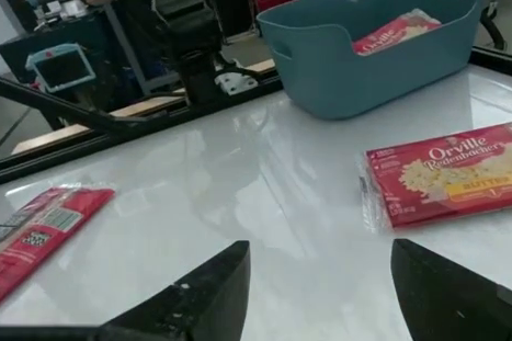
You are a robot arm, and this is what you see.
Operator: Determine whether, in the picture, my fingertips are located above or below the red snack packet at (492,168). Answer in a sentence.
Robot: The fingertips appear below the red snack packet at (492,168) in the picture.
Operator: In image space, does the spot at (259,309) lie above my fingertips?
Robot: No.
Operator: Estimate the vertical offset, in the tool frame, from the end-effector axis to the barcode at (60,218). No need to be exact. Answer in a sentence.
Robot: In the tool frame, the vertical correction needed to align with the barcode at (60,218) is 0.10 metres down.
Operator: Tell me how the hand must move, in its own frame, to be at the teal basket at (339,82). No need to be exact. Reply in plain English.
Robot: 0.05 metres right, 0.03 metres up and 0.32 metres forward in the gripper frame.
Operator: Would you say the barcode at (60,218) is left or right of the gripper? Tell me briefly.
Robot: My answer: left.
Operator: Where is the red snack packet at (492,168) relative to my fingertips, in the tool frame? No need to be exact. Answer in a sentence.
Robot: The fingertips will meet the red snack packet at (492,168) after a gripper-frame move of 0.16 metres right, 0.03 metres down and 0.18 metres forward.
